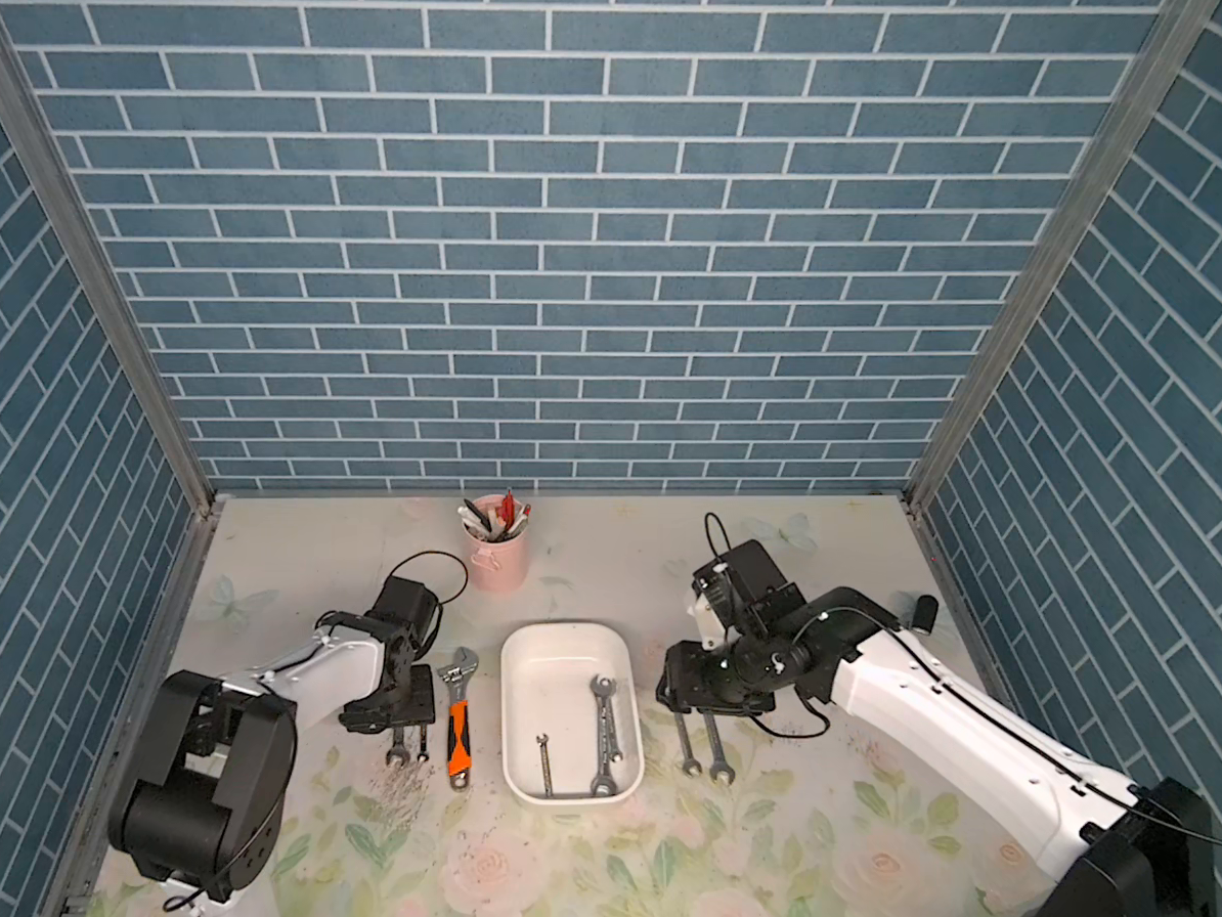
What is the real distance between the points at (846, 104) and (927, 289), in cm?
28.6
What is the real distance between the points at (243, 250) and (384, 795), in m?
0.70
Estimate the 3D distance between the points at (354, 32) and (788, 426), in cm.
77.6
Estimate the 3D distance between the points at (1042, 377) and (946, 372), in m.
0.13
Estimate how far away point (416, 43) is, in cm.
77.5
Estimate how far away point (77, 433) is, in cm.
94.1
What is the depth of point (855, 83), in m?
0.81
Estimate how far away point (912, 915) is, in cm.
83.0
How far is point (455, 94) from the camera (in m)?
0.81
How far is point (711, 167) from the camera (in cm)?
87.2
